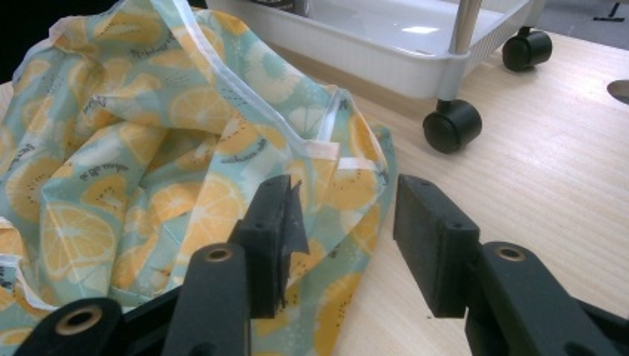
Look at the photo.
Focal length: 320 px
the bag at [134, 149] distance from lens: 22.3 cm
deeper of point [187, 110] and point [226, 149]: point [187, 110]
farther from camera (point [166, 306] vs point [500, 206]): point [500, 206]
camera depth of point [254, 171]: 17.8 cm
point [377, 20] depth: 35.5 cm
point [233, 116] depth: 20.6 cm
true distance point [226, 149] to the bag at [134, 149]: 8.3 cm
